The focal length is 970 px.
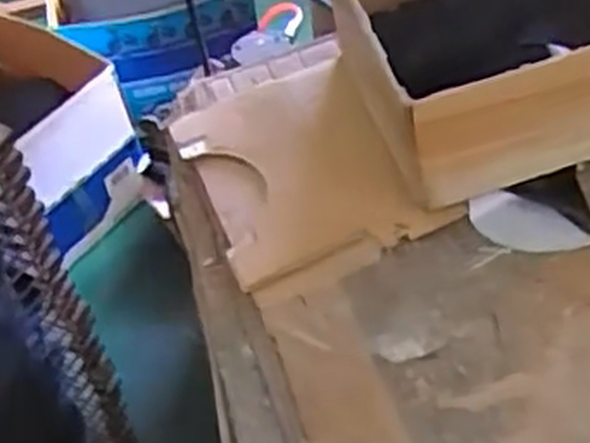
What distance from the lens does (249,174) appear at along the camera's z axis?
3.243 feet

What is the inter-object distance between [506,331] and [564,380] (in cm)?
6.0

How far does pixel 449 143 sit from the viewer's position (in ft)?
2.65

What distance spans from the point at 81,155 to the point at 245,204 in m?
0.98

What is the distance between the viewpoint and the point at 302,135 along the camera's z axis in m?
0.98

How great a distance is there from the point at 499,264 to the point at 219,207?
0.936 feet

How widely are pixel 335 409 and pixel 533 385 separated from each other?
0.16m

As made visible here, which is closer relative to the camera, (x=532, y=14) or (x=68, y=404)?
(x=532, y=14)

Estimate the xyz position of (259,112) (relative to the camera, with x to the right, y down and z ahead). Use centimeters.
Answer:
(-3.7, -11.4, 101.2)

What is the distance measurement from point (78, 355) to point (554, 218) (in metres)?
0.60

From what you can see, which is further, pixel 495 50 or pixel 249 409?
pixel 495 50

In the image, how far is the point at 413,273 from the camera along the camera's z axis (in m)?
0.87

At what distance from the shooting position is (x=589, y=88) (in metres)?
0.81

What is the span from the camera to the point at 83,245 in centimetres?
212.6

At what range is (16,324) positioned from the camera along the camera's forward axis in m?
1.06

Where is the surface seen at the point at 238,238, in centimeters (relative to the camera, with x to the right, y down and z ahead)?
(-5.3, 1.6, 92.6)

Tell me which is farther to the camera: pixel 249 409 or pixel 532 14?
pixel 532 14

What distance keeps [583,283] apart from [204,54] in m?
1.32

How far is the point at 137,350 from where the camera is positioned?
6.094 feet

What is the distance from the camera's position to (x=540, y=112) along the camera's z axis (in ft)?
2.66

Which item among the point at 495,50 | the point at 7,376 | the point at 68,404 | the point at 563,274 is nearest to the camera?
the point at 563,274

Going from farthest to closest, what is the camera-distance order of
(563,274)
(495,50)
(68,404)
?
(68,404) → (495,50) → (563,274)

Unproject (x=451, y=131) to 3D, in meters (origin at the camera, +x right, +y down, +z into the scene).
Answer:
(0.130, -0.075, 0.798)
